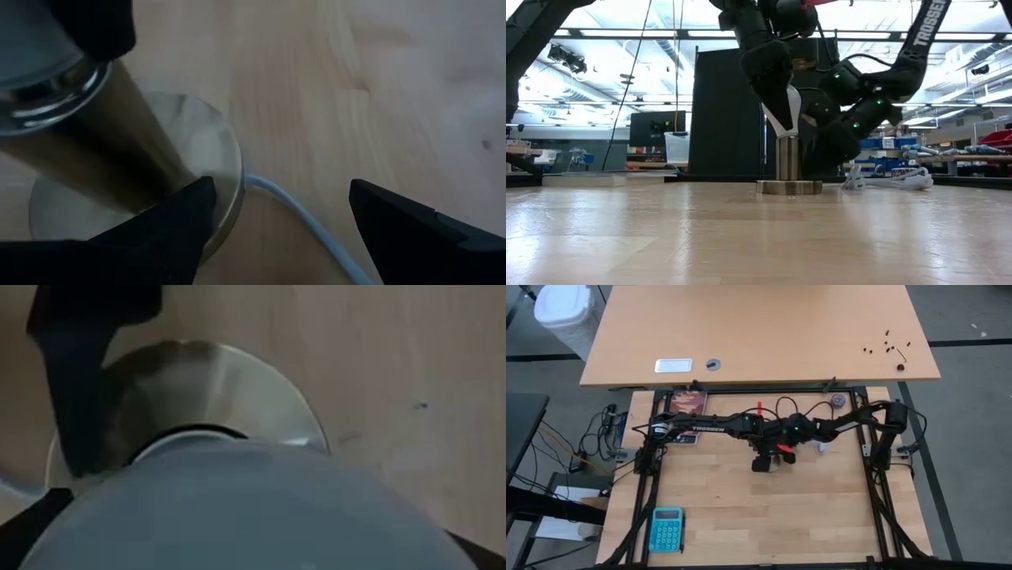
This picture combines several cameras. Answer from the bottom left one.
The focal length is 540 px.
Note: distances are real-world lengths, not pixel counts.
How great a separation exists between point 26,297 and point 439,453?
161 millimetres

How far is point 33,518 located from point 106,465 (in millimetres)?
91

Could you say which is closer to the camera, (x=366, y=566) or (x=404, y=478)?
(x=366, y=566)

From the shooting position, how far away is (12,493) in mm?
185

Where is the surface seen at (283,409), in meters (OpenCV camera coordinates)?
(0.010, -0.006, 0.196)

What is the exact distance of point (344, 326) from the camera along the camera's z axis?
20.6 cm

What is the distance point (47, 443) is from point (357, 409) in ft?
0.37

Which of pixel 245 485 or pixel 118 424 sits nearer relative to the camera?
pixel 245 485

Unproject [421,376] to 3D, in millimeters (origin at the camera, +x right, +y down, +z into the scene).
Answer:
(60, -19, 210)

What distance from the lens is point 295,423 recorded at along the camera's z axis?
7.73 inches

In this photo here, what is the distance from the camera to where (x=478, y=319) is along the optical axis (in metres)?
0.21

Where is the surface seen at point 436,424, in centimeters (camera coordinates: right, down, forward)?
(6.5, -0.1, 21.1)

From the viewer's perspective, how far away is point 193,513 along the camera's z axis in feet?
0.20

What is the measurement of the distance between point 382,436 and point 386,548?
14.6cm

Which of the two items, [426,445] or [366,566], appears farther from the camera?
[426,445]

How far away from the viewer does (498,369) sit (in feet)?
0.70

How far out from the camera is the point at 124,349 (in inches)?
7.45

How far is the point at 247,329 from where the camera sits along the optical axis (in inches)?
7.87

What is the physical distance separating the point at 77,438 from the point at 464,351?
0.14 metres

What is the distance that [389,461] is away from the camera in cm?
20.8

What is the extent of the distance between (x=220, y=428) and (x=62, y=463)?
56 mm
